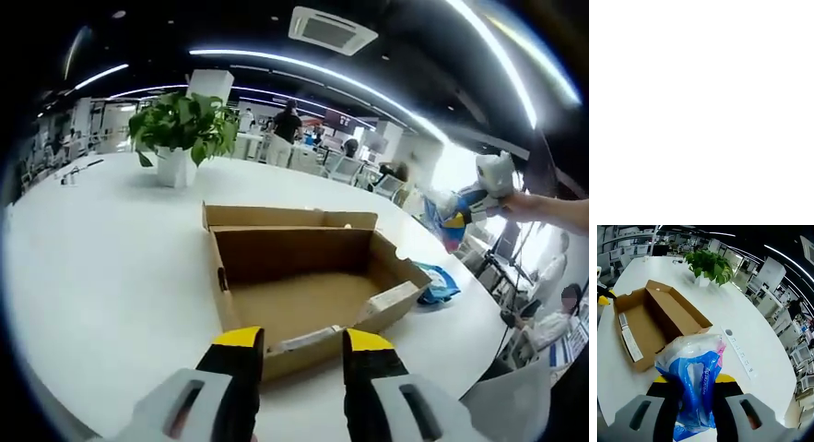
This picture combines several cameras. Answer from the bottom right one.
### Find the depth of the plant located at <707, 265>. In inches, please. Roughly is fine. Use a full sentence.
The range from the camera to the plant located at <707, 265> is 20 in.

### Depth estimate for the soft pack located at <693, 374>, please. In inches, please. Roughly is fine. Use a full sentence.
The range from the camera to the soft pack located at <693, 374> is 3 in.

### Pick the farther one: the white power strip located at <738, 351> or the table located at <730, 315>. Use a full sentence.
Between the table located at <730, 315> and the white power strip located at <738, 351>, the one that lies farther from the camera is the table.

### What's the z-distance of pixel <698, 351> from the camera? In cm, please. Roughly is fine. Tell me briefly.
Pixel <698, 351> appears at a camera distance of 9 cm.

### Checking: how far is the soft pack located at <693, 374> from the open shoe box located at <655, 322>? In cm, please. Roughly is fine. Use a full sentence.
The straight-line distance between the soft pack located at <693, 374> and the open shoe box located at <655, 322> is 33 cm.

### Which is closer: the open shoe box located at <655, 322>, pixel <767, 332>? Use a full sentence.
Between the open shoe box located at <655, 322> and pixel <767, 332>, the one that comes first in depth is the open shoe box located at <655, 322>.

